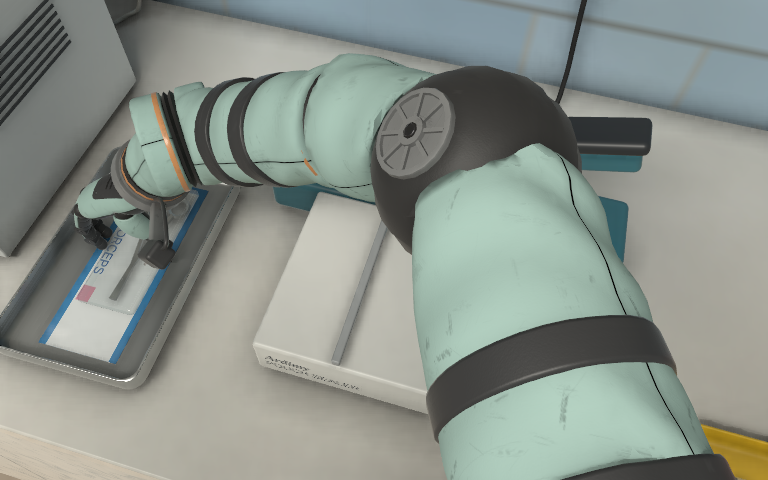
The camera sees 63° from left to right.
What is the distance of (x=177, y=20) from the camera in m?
0.858

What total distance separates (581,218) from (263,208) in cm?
50.8

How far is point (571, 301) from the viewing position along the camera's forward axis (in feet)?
0.653

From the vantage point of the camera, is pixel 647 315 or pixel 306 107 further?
pixel 306 107

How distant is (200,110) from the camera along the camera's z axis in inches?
15.88

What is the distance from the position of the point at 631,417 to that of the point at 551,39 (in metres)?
0.658

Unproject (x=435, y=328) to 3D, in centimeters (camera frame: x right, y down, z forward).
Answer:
(1.8, 3.1, 21.7)

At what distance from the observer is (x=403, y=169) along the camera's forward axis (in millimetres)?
247

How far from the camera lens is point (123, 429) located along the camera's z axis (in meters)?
0.556

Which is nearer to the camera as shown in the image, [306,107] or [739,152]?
[306,107]

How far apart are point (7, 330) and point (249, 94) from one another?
1.302ft

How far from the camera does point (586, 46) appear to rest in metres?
0.749

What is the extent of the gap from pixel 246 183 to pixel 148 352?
0.783 ft

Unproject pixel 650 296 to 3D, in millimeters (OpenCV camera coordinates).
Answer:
(271, 57, 641)

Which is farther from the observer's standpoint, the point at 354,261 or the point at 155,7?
the point at 155,7

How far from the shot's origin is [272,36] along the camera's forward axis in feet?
2.772

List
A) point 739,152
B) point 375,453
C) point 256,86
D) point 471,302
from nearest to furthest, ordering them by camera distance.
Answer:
point 471,302, point 256,86, point 375,453, point 739,152

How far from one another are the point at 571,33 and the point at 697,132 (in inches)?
7.78

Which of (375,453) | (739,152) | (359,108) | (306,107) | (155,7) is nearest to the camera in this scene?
(359,108)

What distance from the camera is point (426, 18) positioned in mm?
780

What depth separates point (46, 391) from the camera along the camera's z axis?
573 mm

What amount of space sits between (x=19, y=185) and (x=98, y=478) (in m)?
0.408

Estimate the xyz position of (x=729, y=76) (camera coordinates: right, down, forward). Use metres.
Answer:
(0.399, -0.189, 0.728)
